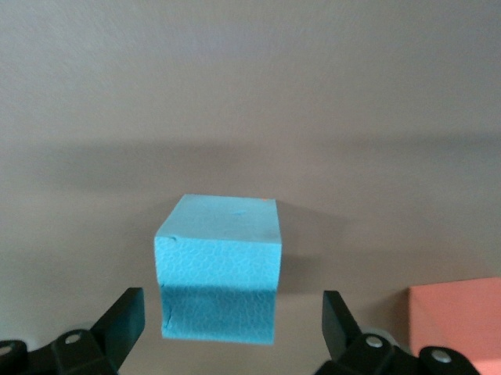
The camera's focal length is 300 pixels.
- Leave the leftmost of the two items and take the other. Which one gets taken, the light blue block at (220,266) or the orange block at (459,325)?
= the orange block
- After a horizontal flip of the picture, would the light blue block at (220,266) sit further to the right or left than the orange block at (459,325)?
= right
